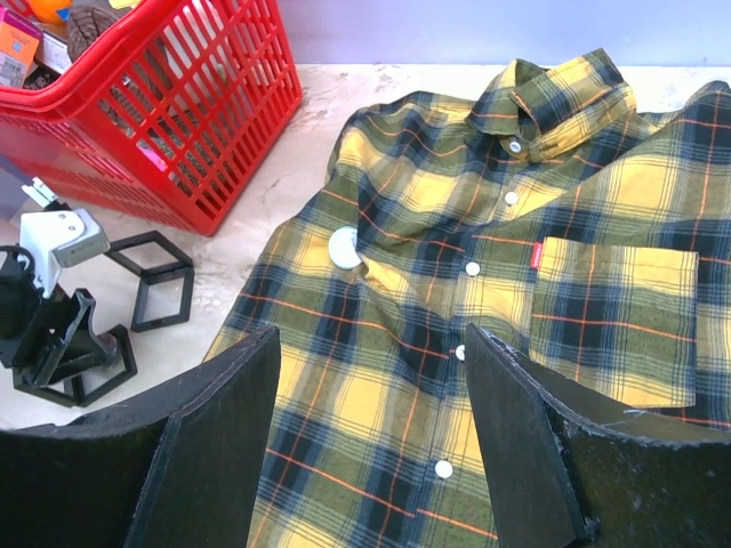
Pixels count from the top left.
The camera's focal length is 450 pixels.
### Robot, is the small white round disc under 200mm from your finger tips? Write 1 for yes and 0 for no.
0

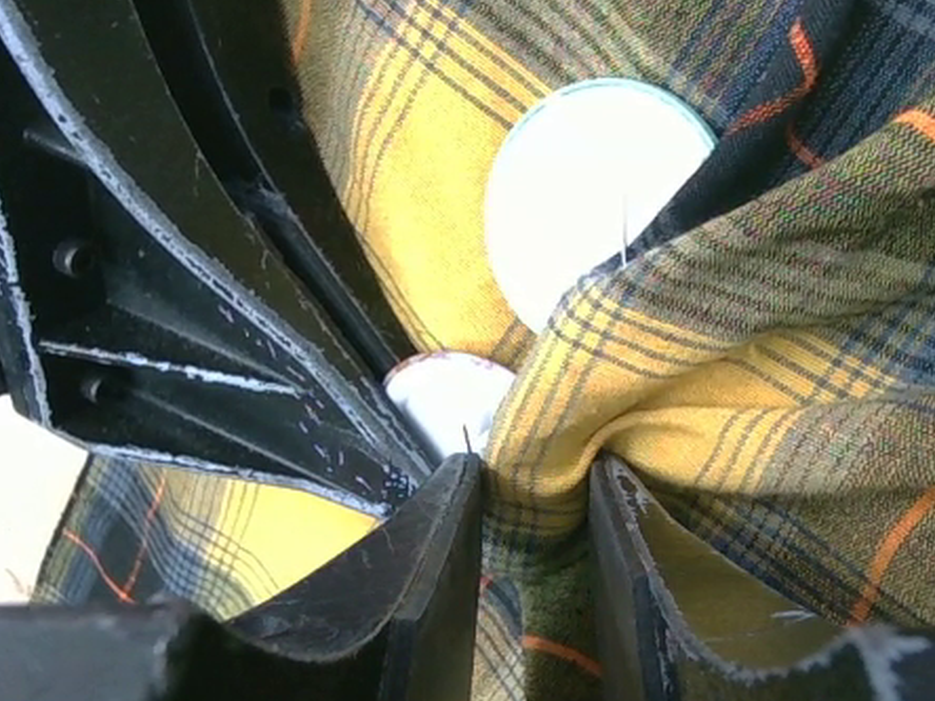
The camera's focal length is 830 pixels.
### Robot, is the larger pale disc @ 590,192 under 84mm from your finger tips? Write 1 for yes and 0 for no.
1

